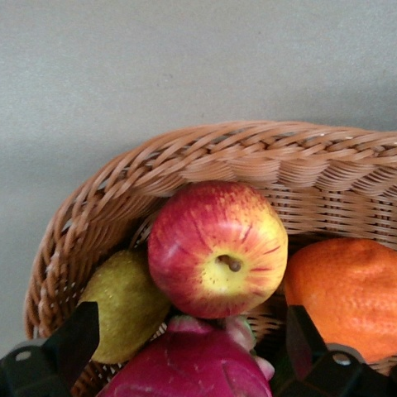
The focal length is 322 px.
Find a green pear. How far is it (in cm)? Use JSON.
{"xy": [124, 306], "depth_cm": 17.1}
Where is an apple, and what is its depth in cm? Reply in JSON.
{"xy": [217, 249], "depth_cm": 14.6}
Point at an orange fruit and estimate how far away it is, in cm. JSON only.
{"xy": [355, 298], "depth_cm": 16.4}
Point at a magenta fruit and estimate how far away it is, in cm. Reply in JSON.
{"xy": [190, 369], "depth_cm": 16.3}
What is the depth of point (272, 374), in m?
0.189
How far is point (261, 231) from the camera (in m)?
0.148
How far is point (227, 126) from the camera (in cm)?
14.4
